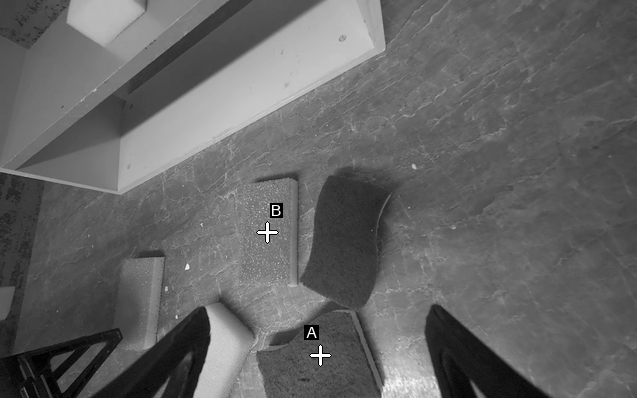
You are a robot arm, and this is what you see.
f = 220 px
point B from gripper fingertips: 172 millimeters
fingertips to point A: 7 millimeters right, then 129 millimeters down, then 59 millimeters forward
